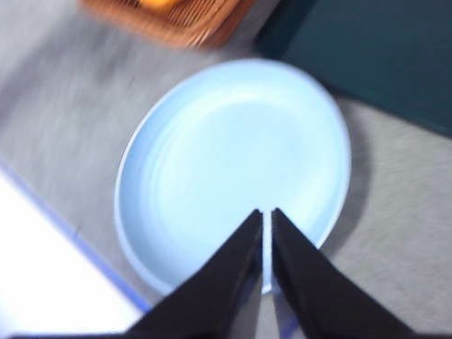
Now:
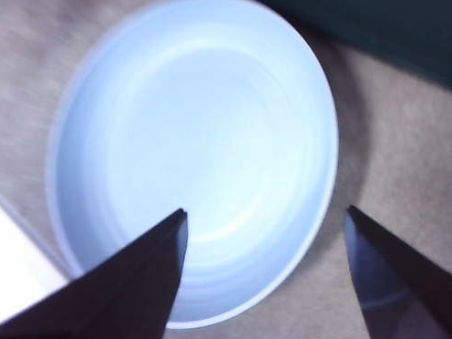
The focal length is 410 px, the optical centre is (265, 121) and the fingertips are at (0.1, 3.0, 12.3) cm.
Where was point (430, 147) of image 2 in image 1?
[415, 169]
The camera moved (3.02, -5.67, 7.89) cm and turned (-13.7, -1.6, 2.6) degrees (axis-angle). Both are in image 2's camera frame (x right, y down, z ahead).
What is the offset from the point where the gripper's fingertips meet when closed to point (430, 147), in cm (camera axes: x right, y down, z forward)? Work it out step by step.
In image 1: (415, 169)
Lens distortion: small
With the camera's turn undone = (415, 169) rotated by (13.7, 1.6, -2.6) degrees = (428, 63)
Disparity in y = 63 - 147 = -84 px
Pixels from centre = 63 - 121 = -58 px
Depth = (focal length * move down - pixels from centre * move ahead) / disparity = (410 * (-5.67) - (-58) * 7.89) / (-84) = (-2324.7 - (-457.62)) / (-84) = -1867.08 / (-84) = 22.2 cm
Right of the camera = (x - centre x) * depth / focal length = (430 - 265) * 22.2 / 410 = 8.9 cm
Down from the camera = (y - centre y) * depth / focal length = (147 - 121) * 22.2 / 410 = 1.4 cm
Offset = (right, down, depth) - fingertips = (8.9, 1.4, 22.2) - (0.1, 3.0, 12.3) = (8.8, -1.6, 9.9) cm
Between the fingers? no
